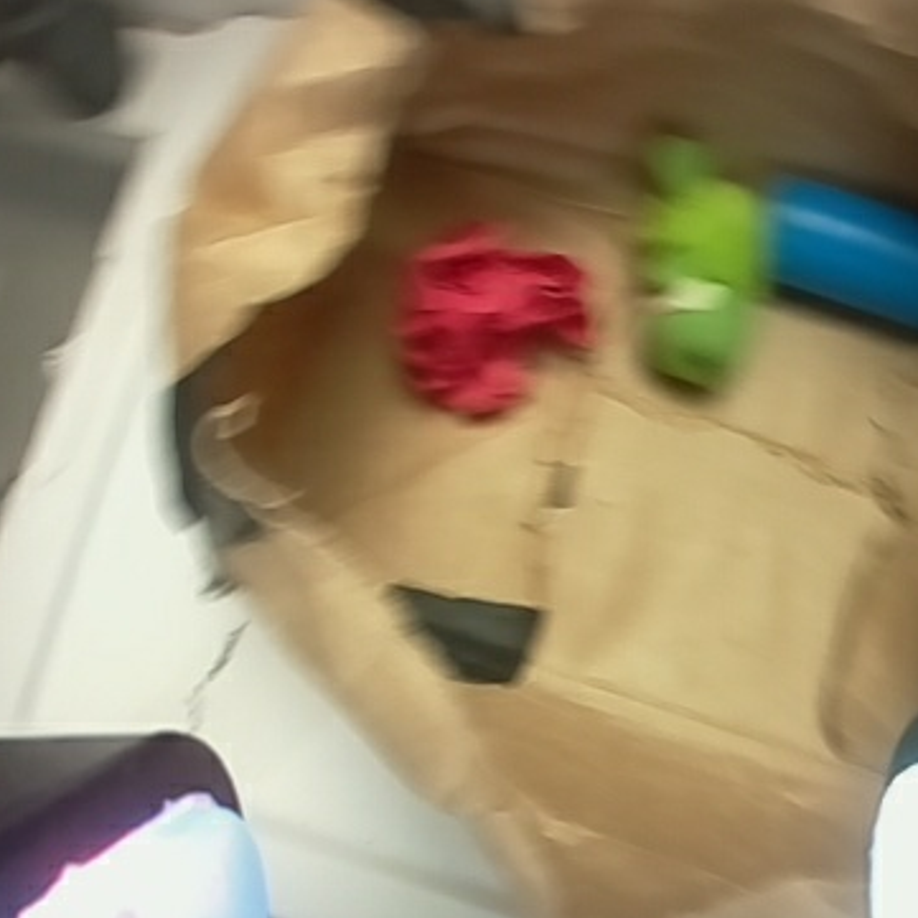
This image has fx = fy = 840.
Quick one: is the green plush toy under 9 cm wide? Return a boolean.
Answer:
True
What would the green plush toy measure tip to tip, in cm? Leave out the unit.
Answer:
7.6
